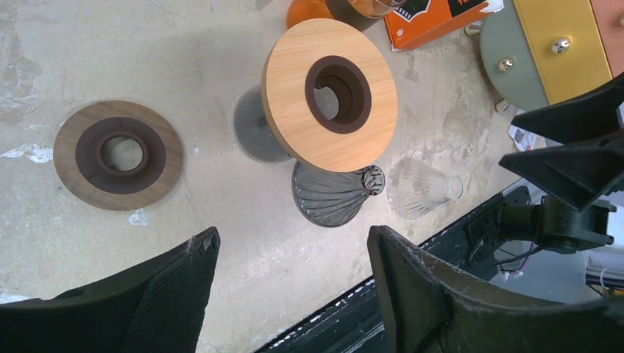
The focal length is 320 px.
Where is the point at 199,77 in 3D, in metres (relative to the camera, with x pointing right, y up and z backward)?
(-0.124, 0.107, -0.330)

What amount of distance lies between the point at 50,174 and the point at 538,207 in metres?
0.64

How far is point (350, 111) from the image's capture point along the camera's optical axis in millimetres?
261

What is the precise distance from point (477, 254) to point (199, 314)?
0.52 metres

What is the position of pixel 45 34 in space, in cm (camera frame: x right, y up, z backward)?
(-23.4, 12.5, -27.0)

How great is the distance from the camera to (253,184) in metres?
0.35

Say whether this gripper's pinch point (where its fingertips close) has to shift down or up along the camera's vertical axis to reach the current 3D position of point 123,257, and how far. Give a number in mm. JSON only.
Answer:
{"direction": "down", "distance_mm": 46}

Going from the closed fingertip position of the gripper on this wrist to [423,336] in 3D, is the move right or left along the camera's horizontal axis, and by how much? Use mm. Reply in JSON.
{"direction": "right", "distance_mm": 39}

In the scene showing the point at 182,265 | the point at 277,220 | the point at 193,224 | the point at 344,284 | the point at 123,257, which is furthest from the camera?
the point at 344,284

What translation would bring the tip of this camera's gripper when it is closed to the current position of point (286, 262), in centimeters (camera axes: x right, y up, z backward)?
(-2.7, -7.1, -22.0)

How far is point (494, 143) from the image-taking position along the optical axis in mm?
587

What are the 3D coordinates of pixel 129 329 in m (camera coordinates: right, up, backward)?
(-0.045, -0.036, -0.075)

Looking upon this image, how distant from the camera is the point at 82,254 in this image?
27.4 cm

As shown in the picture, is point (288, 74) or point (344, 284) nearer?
point (288, 74)

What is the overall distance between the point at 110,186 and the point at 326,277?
0.25 meters

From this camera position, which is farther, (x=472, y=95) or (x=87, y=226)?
(x=472, y=95)

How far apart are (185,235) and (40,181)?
0.414ft

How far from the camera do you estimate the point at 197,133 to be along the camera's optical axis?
0.33 meters

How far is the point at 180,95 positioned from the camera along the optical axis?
32.1cm

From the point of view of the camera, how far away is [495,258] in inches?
21.62

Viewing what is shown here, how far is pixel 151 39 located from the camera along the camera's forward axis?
0.31 m

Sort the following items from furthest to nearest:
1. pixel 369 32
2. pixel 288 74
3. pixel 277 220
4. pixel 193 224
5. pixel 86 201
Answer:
pixel 369 32
pixel 277 220
pixel 193 224
pixel 86 201
pixel 288 74

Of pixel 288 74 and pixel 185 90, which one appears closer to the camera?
pixel 288 74

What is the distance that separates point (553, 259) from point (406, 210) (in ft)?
1.40

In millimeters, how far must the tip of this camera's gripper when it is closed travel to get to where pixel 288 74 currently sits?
125

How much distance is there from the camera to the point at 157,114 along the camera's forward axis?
30.0 centimetres

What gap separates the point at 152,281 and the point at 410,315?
0.08 m
